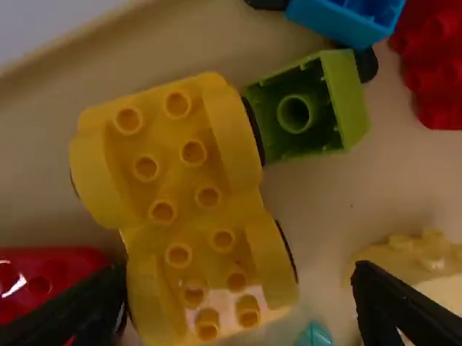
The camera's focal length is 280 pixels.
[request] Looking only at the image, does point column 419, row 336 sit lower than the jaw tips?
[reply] yes
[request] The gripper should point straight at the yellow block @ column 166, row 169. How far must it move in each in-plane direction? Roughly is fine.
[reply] 2 centimetres to the left / 3 centimetres up
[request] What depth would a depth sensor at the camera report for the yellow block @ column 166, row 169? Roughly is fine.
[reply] 9 centimetres
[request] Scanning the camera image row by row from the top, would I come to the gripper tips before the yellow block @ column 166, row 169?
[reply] no
